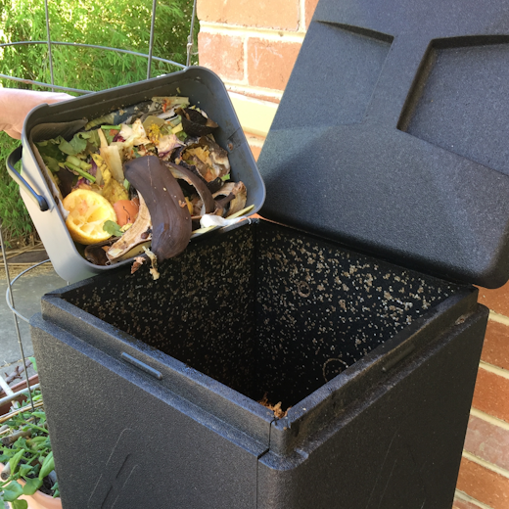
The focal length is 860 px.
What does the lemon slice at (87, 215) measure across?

6.2 centimetres

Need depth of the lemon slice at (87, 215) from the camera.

95.1 centimetres

